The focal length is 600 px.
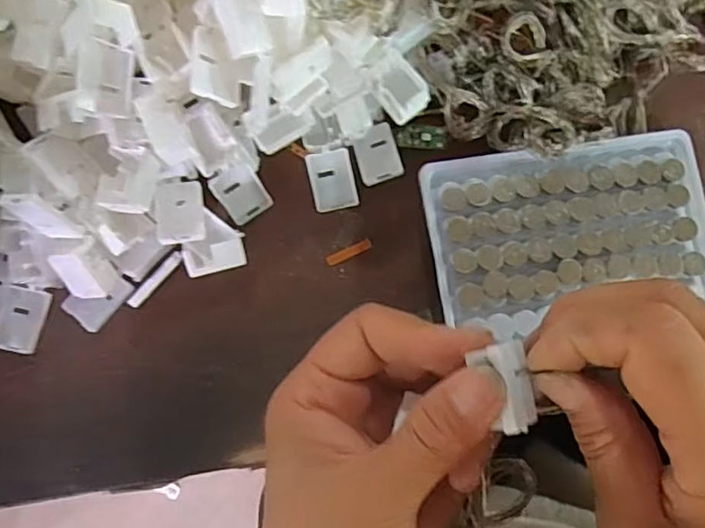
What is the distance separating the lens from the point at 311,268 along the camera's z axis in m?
0.282

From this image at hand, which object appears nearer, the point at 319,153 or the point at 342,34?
the point at 342,34

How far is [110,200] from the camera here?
0.814 ft

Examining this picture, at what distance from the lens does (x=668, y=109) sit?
291 millimetres

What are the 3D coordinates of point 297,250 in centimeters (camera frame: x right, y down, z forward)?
(-2.5, -0.6, 28.3)

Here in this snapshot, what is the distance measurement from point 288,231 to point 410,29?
0.342 feet

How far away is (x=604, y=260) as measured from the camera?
0.267 m

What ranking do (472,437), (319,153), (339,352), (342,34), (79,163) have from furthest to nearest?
1. (319,153)
2. (79,163)
3. (342,34)
4. (339,352)
5. (472,437)

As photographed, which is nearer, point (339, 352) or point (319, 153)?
point (339, 352)

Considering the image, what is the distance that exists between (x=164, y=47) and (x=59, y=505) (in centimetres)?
93.5

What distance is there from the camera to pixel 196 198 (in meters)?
0.264

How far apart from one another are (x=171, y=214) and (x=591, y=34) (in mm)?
198

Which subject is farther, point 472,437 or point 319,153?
point 319,153

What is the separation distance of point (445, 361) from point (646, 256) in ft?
0.439

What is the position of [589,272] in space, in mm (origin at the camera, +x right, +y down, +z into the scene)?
(107, 4, 266)

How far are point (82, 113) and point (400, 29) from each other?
5.03 inches

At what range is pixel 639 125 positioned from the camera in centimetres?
28.4

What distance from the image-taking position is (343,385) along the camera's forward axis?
0.681 feet

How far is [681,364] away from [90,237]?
0.728 feet

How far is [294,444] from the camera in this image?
0.201 metres

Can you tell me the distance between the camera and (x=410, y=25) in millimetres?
243

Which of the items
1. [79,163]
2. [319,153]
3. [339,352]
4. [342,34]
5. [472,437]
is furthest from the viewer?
[319,153]

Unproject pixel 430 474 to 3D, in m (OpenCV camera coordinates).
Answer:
(0.023, 0.063, 0.178)
